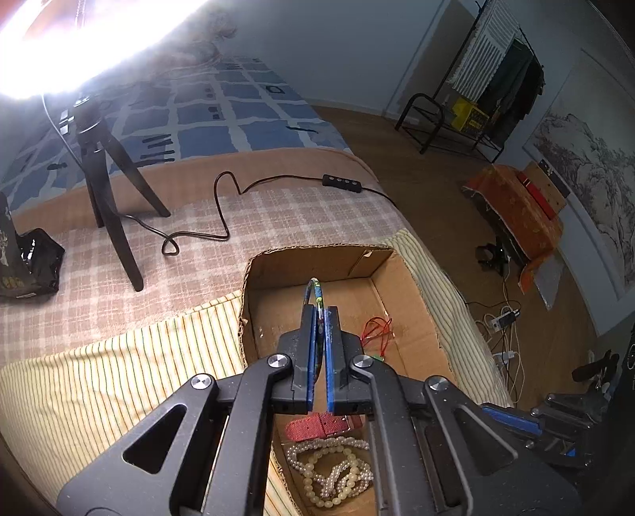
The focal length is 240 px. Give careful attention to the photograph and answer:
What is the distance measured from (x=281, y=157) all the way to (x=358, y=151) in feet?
3.170

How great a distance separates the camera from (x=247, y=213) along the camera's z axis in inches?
12.65

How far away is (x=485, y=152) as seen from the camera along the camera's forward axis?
2.404 m

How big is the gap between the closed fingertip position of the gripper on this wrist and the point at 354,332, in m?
0.143

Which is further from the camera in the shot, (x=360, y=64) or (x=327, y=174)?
(x=360, y=64)

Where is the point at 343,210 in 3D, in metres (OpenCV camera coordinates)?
(0.040, -0.062, 0.381)

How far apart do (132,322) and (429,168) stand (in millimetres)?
1679

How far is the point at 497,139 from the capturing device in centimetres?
177.0

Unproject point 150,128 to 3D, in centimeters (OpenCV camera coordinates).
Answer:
(-37.8, -27.5, 40.7)

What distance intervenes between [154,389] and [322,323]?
0.188 m

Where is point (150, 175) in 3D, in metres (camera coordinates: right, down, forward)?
(-0.265, -0.118, 0.309)

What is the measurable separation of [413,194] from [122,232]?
1.224 meters

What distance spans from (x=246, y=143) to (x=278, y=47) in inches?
45.91

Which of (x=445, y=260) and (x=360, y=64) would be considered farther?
(x=360, y=64)

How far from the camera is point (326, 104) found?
1572 mm

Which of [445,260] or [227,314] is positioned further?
[445,260]

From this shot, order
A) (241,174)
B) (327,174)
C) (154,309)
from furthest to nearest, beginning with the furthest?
(327,174) → (241,174) → (154,309)

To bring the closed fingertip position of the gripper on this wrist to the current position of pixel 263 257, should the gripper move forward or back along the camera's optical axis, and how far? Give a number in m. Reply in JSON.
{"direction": "forward", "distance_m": 0.086}

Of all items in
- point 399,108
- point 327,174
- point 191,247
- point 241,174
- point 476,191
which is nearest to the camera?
point 191,247

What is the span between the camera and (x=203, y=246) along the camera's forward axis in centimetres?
27.2

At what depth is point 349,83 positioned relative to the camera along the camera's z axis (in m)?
1.470

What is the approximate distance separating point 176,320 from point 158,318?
0.021 meters

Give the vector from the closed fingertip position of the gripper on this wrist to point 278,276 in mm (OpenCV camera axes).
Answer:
(-40, -7, 117)

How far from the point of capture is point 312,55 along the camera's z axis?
1.195 metres

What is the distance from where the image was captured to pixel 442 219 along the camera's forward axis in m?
1.120

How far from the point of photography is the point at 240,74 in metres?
0.754

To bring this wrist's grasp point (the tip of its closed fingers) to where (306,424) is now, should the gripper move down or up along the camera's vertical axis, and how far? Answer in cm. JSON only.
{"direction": "down", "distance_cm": 9.5}
